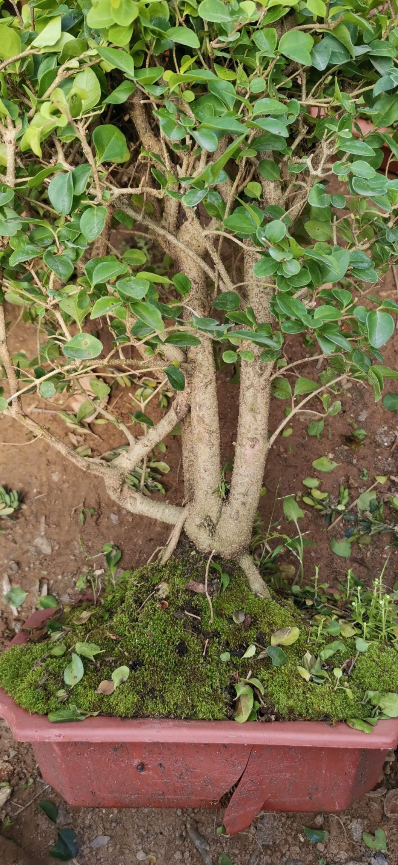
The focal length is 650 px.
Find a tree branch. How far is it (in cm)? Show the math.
Position in the image: (152, 437)
Endpoints: (118, 469), (187, 401)
Size in pixels = √((187 − 118)² + (469 − 401)²) = 97 px
Actual size ≈ 8.7 cm
Distance = focal length × actual size / size in pixels = 650 × 8.7 / 97 = 58.3 cm
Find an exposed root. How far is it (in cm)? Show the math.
Position in the image: (206, 585)
Endpoints: (210, 624), (212, 549)
Size in pixels = √((212 − 210)² + (624 − 549)²) = 75 px
Actual size ≈ 6.5 cm
Distance = focal length × actual size / size in pixels = 650 × 6.5 / 75 = 56.3 cm
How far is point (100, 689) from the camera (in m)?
0.509
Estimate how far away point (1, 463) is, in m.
0.730
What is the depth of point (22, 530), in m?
0.718
